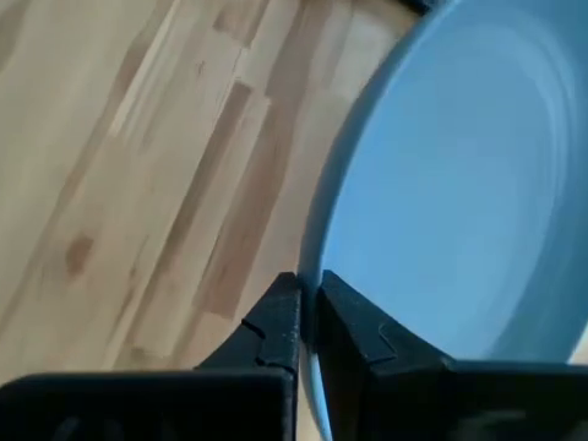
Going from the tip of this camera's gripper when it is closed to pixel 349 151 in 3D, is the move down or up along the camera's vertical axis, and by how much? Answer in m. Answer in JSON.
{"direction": "up", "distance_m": 0.036}

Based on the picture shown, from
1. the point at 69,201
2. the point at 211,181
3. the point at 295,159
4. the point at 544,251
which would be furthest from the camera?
the point at 295,159

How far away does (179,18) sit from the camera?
0.393m

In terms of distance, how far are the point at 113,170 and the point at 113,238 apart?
0.061 metres

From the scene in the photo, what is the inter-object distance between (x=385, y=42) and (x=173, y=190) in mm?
332

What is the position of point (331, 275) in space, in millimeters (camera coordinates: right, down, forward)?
(9, 14, 104)

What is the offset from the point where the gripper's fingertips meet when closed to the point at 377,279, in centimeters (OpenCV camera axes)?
(2.5, 0.2, 2.8)

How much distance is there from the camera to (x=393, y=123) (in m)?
0.127

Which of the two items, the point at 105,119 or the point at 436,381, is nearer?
the point at 436,381

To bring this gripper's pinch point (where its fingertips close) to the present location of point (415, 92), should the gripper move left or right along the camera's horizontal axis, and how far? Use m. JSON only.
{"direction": "right", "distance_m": 0.035}

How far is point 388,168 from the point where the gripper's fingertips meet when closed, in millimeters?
50

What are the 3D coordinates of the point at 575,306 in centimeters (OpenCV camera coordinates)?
(13.0, 4.0, 19.2)

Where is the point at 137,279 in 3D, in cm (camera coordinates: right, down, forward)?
(-14.2, 5.4, 35.1)

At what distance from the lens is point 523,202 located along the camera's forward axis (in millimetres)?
184

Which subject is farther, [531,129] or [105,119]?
[105,119]

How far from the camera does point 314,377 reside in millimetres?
98

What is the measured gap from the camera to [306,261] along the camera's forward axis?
0.101 metres

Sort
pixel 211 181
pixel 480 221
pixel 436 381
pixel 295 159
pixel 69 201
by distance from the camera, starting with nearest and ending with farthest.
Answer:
pixel 436 381 → pixel 480 221 → pixel 69 201 → pixel 211 181 → pixel 295 159

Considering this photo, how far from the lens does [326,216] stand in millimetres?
100

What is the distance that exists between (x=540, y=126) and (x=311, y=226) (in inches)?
5.39

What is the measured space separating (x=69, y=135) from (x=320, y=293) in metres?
0.332

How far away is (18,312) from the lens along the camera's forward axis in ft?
1.008

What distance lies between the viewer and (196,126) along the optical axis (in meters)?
0.389

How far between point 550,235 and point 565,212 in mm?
14

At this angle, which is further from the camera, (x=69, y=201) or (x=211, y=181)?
(x=211, y=181)

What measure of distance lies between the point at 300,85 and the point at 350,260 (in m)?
0.360

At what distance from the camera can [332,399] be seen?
0.081 metres
